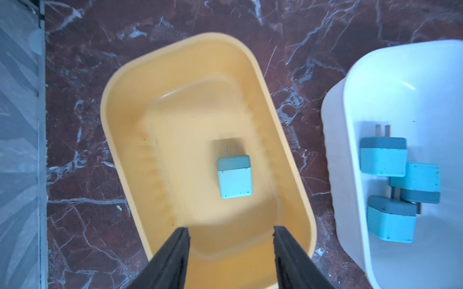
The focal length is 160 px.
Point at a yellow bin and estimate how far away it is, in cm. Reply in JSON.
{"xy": [187, 103], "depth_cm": 22.1}
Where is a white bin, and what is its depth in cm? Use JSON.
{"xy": [401, 88], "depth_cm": 22.4}
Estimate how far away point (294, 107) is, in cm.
22.7
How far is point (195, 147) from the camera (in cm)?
22.0
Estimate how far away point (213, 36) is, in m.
0.162
